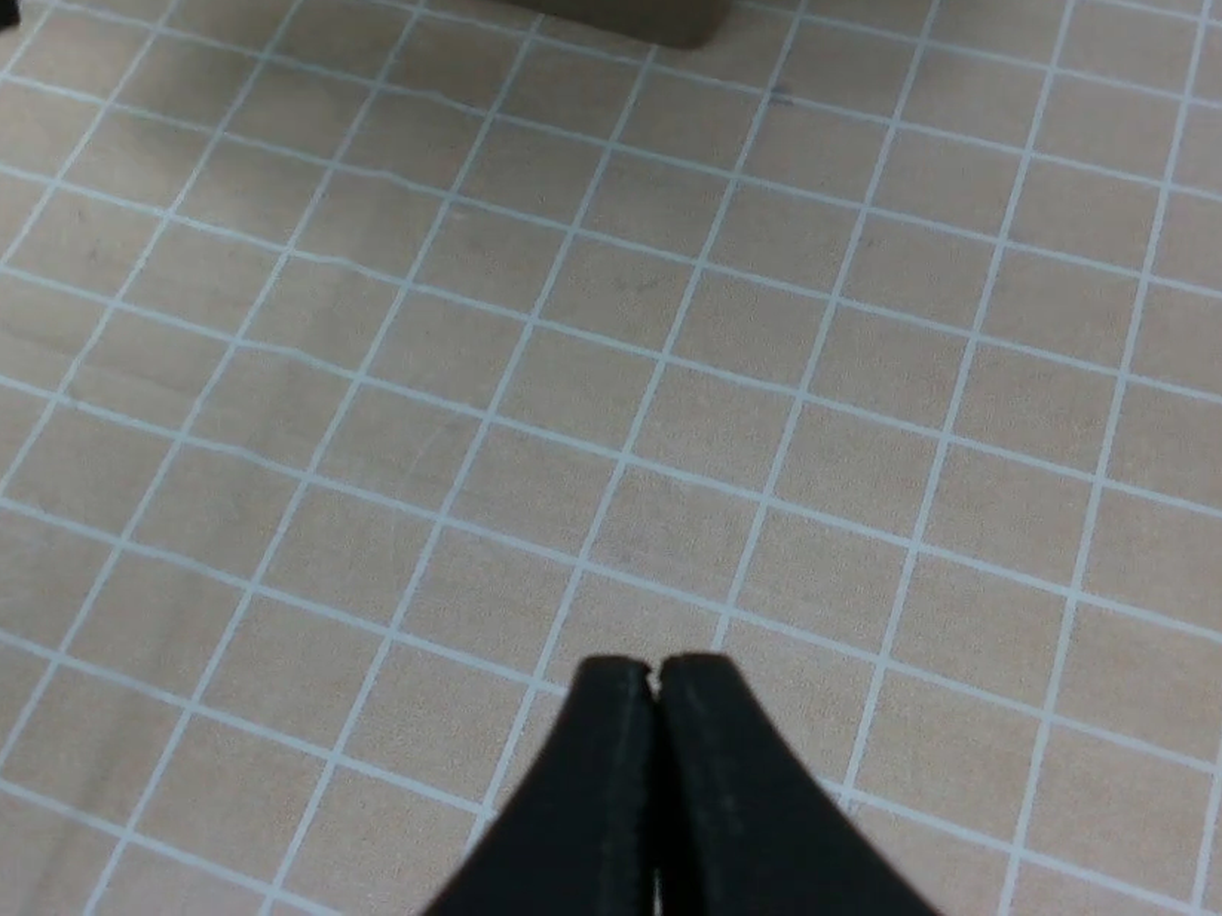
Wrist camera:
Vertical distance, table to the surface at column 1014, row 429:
0 cm
